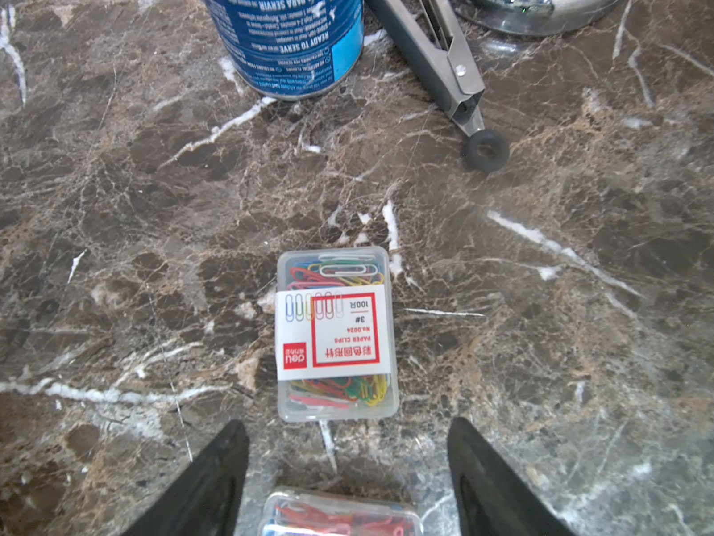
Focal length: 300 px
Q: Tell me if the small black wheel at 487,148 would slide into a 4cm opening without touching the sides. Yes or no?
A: Yes
